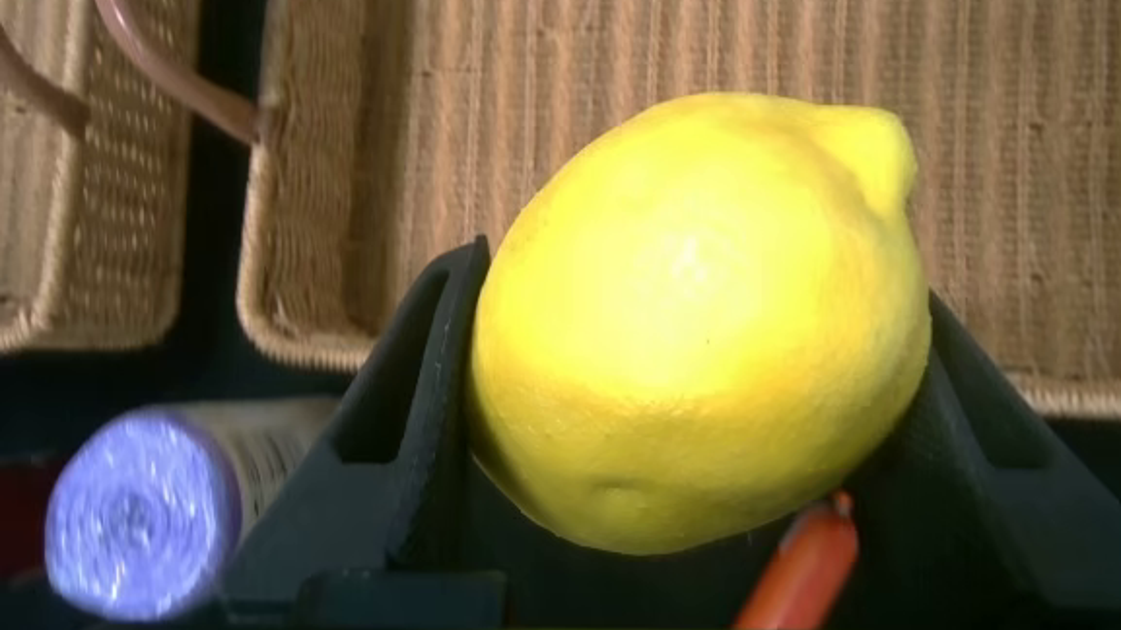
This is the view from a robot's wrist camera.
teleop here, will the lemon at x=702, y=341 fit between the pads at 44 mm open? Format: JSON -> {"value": false}
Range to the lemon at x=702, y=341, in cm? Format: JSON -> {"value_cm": 7.2}
